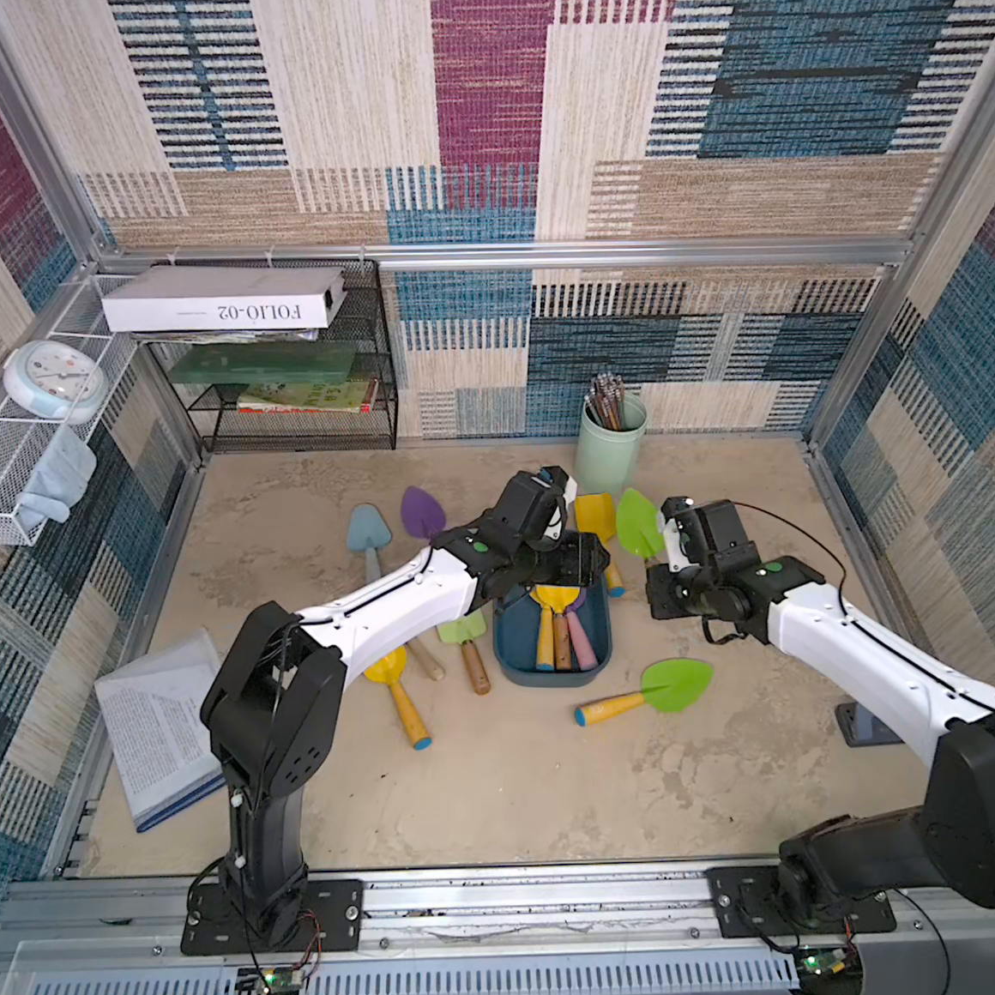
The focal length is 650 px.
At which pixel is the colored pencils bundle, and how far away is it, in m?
(606, 396), 1.052 m
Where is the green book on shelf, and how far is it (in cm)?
(199, 365), 100.7 cm
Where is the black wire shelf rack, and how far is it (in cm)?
(333, 389), 103.8 cm
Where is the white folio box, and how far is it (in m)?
(301, 298), 0.800 m
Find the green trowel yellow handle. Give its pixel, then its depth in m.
(670, 685), 0.928 m
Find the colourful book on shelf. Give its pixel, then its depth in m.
(337, 396), 1.026 m
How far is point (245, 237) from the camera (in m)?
0.942
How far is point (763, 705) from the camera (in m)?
0.913
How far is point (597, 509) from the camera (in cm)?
111.0
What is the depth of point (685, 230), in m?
0.957
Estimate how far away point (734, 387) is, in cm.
119.5
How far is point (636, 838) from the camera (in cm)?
80.4
